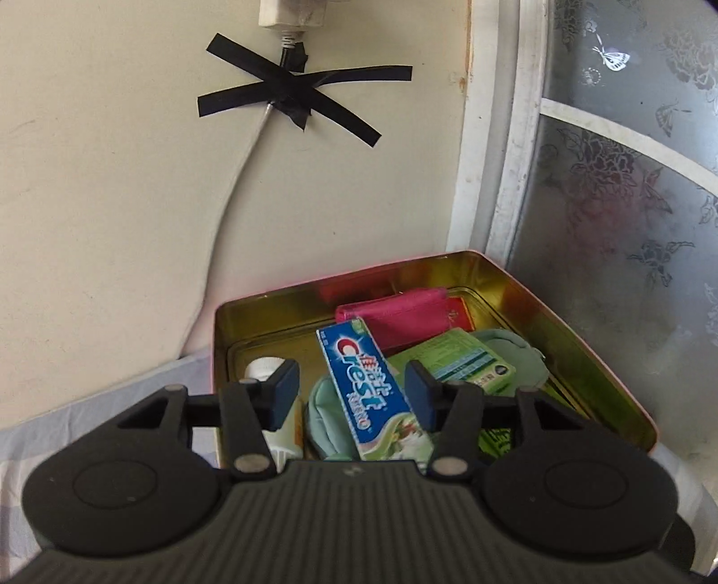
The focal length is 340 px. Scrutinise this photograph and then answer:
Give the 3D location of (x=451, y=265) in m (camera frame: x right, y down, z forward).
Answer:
(0.121, -0.028, 0.387)

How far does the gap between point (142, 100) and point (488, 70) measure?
1.279 ft

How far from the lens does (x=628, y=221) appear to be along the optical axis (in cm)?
29.5

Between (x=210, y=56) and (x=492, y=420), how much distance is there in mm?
310

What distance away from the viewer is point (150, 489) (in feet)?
0.157

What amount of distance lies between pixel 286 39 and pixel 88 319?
33.0 centimetres

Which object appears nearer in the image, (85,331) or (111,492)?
(111,492)

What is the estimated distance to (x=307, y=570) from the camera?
0.037m

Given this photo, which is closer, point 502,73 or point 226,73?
point 226,73

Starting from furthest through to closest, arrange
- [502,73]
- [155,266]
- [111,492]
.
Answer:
[502,73]
[155,266]
[111,492]

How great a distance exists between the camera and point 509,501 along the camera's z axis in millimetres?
50

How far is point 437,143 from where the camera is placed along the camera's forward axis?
0.402 m

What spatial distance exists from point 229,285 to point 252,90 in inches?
7.96

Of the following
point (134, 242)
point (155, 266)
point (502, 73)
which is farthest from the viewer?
point (502, 73)

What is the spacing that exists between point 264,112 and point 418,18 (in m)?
0.217

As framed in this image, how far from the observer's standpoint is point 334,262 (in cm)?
41.2

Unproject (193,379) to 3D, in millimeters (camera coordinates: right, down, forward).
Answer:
(-165, 95, 317)

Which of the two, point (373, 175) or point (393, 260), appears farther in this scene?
point (393, 260)

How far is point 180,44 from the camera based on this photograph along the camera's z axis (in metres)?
0.193

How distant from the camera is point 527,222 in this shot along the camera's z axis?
438 millimetres

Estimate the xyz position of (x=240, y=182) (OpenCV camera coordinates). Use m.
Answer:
(-0.103, -0.102, 0.295)

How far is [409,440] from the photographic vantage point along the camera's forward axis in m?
0.176

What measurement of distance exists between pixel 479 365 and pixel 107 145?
35.7cm
